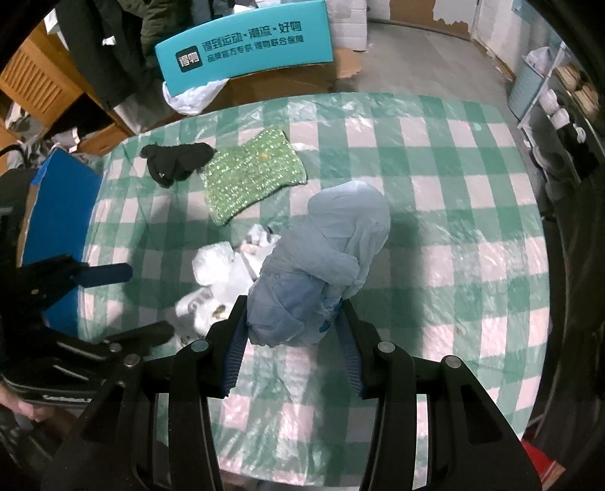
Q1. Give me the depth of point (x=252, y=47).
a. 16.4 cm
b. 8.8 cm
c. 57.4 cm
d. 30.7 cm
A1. d.

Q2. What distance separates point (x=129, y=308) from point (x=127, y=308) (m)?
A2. 0.004 m.

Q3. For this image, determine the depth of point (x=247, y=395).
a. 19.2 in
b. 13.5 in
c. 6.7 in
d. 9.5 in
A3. c.

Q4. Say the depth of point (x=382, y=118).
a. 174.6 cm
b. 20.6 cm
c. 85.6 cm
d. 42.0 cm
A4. b.

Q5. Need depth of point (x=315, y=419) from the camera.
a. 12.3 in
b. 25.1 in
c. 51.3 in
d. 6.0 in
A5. d.

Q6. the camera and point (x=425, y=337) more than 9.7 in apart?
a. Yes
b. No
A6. b.

